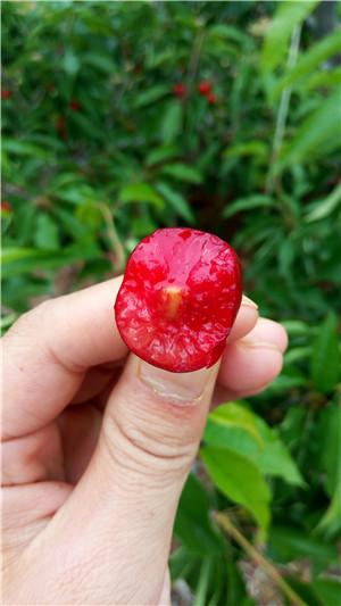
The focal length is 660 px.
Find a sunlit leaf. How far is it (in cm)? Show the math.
Position in the image: (239, 481)
Edge pixels: (207, 446), (269, 516)
Span in pixels = √((269 - 207)² + (516 - 446)²) = 94 px
Physical span ≈ 3.0 cm
Distance from the camera = focal length · physical span / span in pixels = 660 · 3.0 / 94 = 21.1 cm
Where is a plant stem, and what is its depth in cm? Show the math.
Position in the image: (283, 108)
Edge pixels: (268, 192), (298, 25)
Span in pixels = √((298 - 268)² + (192 - 25)²) = 170 px
Physical span ≈ 8.3 cm
Distance from the camera = focal length · physical span / span in pixels = 660 · 8.3 / 170 = 32.2 cm
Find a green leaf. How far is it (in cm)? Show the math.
Position in the image: (250, 440)
Edge pixels: (210, 413), (304, 482)
Span in pixels = √((304 - 210)² + (482 - 413)²) = 117 px
Physical span ≈ 3.8 cm
Distance from the camera = focal length · physical span / span in pixels = 660 · 3.8 / 117 = 21.4 cm
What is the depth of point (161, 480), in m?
0.178
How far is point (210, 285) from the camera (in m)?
0.143
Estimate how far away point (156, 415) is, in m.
0.171
